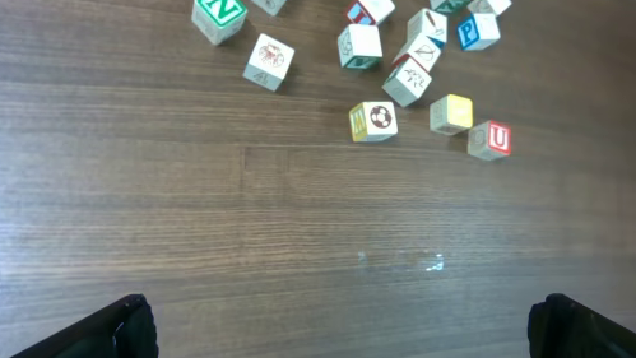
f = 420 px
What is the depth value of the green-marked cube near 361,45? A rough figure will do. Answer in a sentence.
It's roughly 36 cm from the lens.
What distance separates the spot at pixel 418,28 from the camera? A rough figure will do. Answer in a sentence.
It's roughly 40 cm from the lens.
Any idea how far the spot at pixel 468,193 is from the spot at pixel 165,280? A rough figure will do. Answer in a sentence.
My estimate is 29 cm.
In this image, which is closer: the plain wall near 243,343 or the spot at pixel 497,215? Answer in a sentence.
I can't answer that: there isn't a plain wall in the photo.
